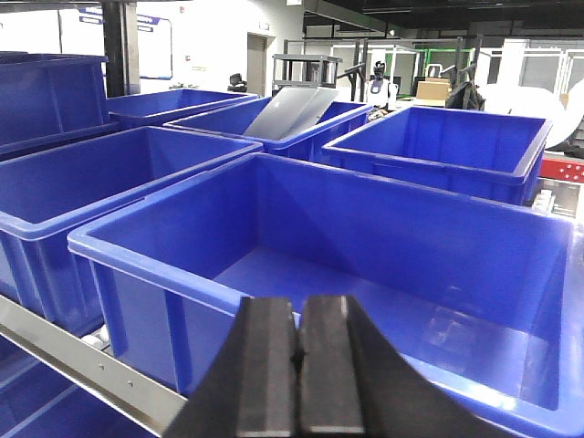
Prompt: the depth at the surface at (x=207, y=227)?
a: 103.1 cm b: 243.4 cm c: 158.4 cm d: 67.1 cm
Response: d

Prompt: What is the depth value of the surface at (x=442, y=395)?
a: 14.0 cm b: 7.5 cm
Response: b

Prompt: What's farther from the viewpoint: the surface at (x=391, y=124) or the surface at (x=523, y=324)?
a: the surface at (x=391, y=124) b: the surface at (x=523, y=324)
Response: a

